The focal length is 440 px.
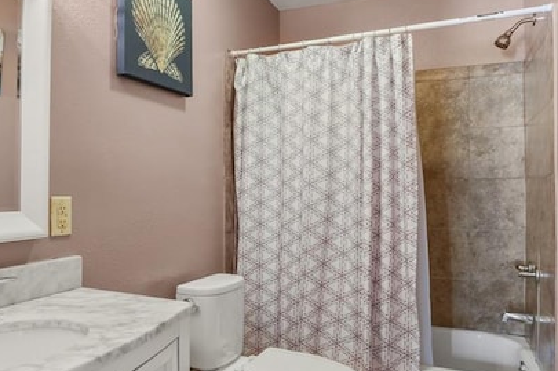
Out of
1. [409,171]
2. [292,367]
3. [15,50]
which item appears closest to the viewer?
[15,50]

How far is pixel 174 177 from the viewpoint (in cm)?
192

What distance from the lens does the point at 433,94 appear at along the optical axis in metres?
2.71

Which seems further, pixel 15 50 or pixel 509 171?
pixel 509 171

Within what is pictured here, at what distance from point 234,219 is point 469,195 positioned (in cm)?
137

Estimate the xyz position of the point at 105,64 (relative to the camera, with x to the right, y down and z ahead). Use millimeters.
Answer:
(-623, -433, 1552)

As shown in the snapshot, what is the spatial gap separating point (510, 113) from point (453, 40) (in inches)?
21.5

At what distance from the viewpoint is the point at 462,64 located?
267cm

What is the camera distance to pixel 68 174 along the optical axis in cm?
139

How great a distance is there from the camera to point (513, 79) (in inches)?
101

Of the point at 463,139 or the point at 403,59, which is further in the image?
the point at 463,139

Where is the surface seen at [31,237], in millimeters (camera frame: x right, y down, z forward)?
(-719, 152, 1230)

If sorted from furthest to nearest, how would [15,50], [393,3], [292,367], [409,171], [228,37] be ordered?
[393,3] → [228,37] → [409,171] → [292,367] → [15,50]

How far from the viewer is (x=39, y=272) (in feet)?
4.09

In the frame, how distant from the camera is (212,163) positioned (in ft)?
7.26

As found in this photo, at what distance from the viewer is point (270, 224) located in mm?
2236

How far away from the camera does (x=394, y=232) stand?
2.02m

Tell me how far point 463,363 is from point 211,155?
1811 millimetres

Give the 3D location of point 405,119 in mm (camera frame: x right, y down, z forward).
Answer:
(567, -296, 2023)

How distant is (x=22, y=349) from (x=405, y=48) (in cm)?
188

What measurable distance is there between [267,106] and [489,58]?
1346mm

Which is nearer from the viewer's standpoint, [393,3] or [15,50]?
[15,50]

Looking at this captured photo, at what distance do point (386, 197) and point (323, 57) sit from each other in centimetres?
76
